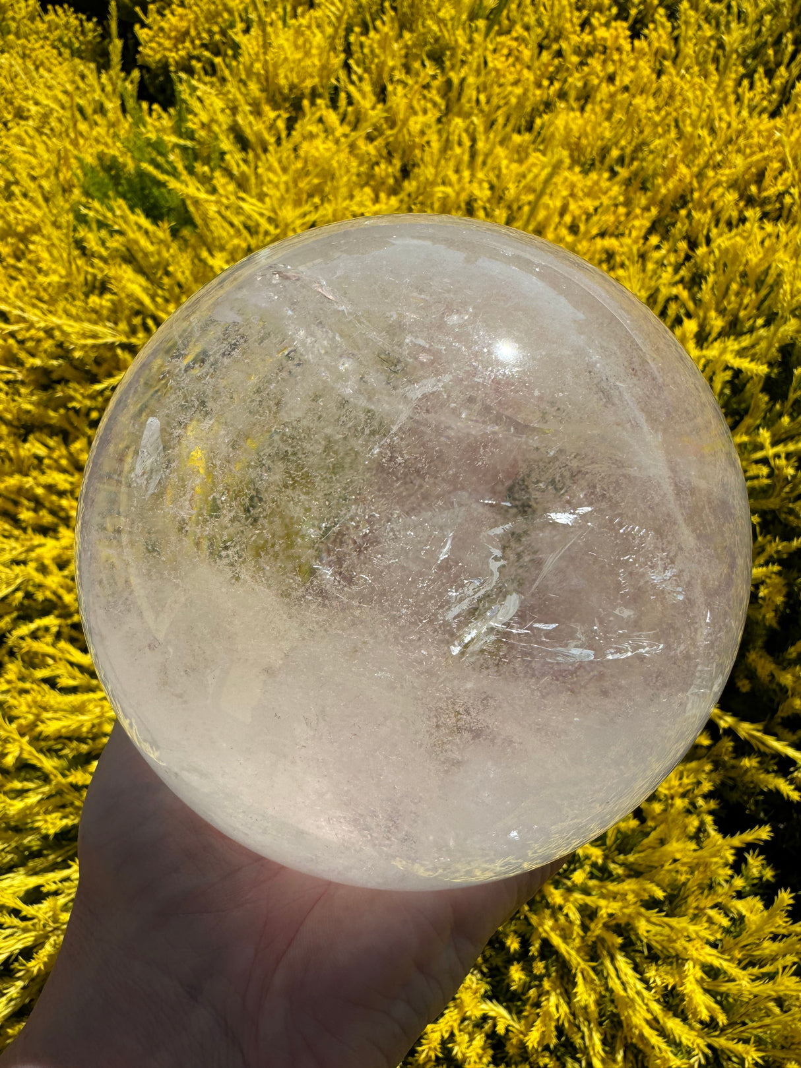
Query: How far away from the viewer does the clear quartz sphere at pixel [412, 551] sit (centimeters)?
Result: about 20.7cm
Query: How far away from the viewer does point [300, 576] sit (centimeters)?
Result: about 21.0cm
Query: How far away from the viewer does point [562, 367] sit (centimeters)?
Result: about 22.4cm
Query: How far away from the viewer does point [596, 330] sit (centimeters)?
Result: about 23.4cm
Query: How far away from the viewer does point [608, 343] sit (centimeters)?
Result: about 23.3cm
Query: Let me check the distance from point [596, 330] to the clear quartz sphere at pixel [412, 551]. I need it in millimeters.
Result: about 73mm
